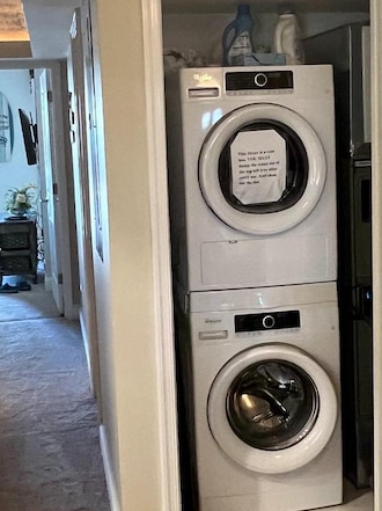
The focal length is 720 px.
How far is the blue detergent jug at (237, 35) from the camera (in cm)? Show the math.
Opposite edges: (239, 4), (239, 66)
Physical size ≈ 22.8 cm
Apparent size = 66 - 4 = 62 px
Depth = focal length * physical size / apparent size = 720 * 22.8 / 62 = 264.8 cm
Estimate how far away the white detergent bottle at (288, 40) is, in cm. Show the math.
Opposite edges: (286, 8), (291, 65)
Physical size ≈ 20.9 cm
Apparent size = sqrt((291 - 286)^2 + (65 - 8)^2) = 57 px
Depth = focal length * physical size / apparent size = 720 * 20.9 / 57 = 264.0 cm
